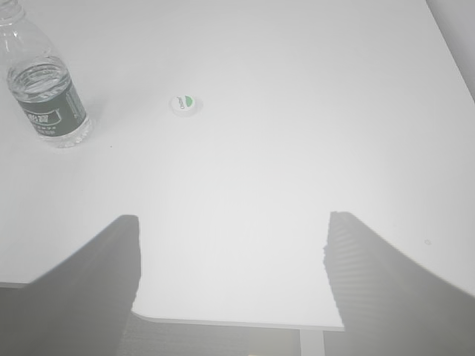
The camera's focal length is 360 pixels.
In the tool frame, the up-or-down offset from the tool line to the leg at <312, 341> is 24.5 cm down.
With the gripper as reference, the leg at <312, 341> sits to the right.
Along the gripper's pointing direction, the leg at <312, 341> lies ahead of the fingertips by 16.3 cm.
